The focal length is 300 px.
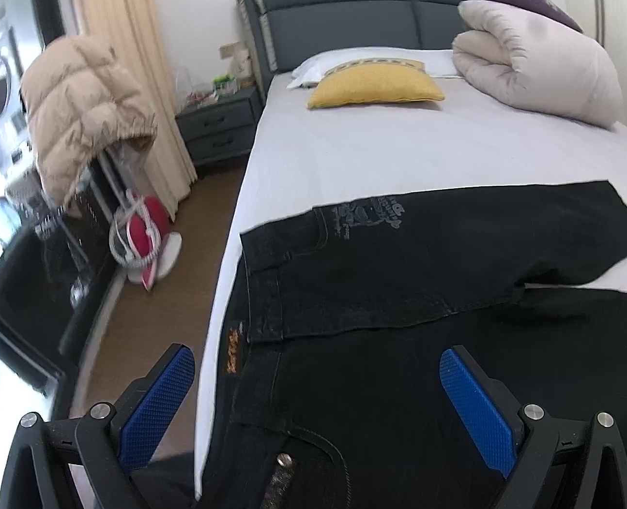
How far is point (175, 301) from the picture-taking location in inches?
43.61

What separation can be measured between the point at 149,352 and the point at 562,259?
1.212 m

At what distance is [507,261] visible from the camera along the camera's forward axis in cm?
29.6

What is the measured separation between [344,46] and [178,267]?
4.589 feet

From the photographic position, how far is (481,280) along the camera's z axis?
0.281 meters

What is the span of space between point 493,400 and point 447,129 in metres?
0.741

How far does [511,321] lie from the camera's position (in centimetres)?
23.8

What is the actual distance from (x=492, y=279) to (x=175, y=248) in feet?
4.417

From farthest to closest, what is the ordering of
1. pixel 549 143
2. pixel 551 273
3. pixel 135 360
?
pixel 135 360 > pixel 549 143 > pixel 551 273

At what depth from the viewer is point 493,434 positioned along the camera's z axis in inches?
2.41

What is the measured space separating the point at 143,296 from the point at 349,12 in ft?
5.694

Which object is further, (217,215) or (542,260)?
(217,215)

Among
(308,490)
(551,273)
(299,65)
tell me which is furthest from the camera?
(299,65)

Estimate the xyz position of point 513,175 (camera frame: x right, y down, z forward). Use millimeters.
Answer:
(395, -159, 476)

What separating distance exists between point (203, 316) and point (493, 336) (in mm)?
996

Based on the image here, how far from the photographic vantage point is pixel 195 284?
3.766 ft

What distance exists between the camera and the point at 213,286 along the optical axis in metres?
1.123

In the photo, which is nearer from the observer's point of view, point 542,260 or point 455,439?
point 455,439

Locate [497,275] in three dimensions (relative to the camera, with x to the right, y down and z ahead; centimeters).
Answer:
(20.2, 2.2, 28.2)

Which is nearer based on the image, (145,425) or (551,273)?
(145,425)

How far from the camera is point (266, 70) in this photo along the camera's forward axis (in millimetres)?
1419

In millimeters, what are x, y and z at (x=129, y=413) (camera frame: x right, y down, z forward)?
(-50, 43, 61)

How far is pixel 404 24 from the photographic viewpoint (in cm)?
118.7
